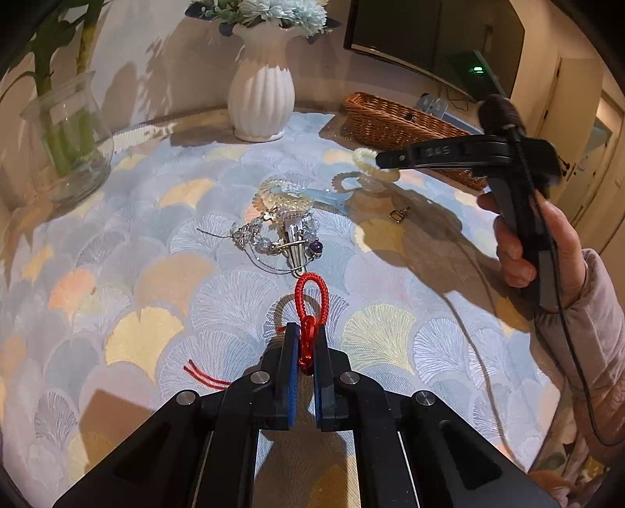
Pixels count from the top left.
Out of the point at (333, 217) and the point at (189, 276), closest to the camera is the point at (189, 276).
The camera's distance to the point at (461, 254) is greater than its distance to the point at (337, 270) by 3.1 cm.
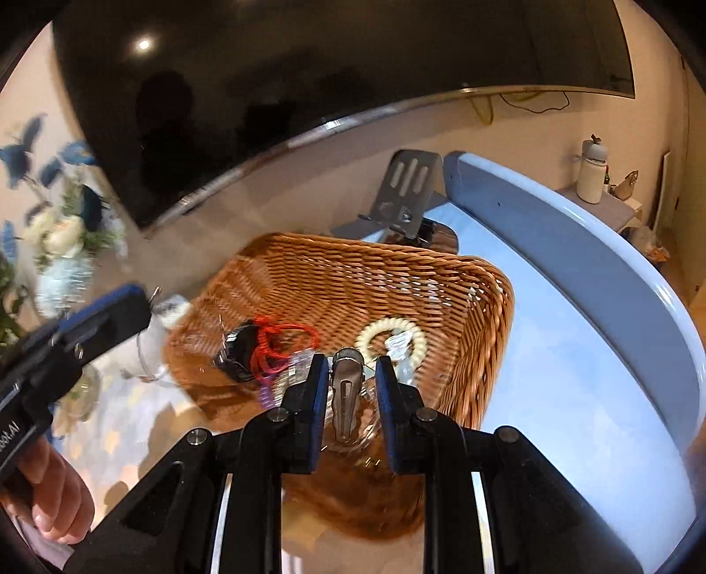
Out of the point at (182, 240) and the point at (301, 390), closest to the camera is the point at (301, 390).
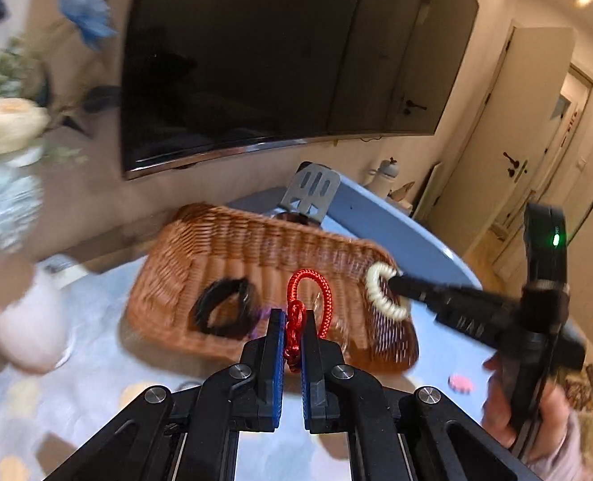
Out of the point at (271, 156) and the point at (496, 226), closest to the camera is the point at (271, 156).
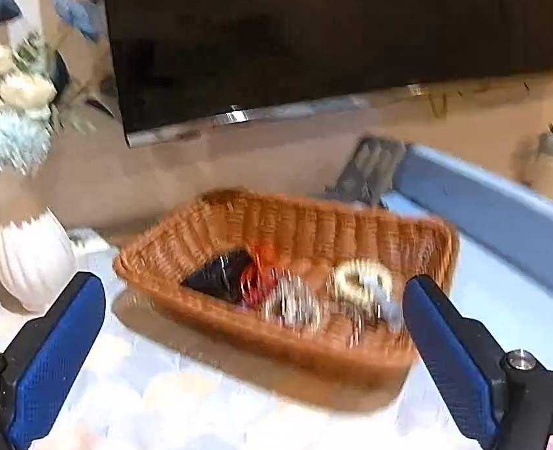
Out of the point at (372, 1) and the point at (230, 435), closest to the camera is the point at (230, 435).
